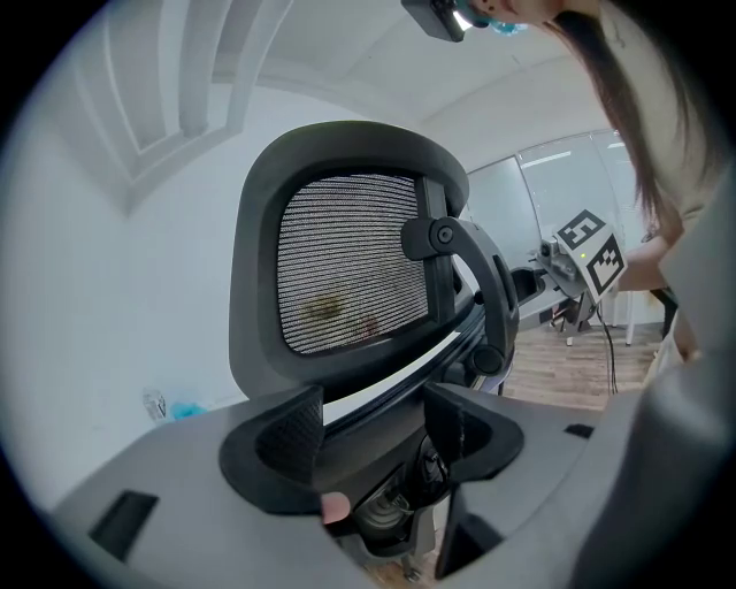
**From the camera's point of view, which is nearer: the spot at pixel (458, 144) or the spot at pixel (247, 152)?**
The spot at pixel (247, 152).

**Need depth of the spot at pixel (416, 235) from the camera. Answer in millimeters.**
112mm.

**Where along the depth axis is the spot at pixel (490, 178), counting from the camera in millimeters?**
1841mm.

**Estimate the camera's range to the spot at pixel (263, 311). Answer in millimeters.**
88mm.

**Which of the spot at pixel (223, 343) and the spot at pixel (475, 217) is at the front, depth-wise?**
The spot at pixel (223, 343).

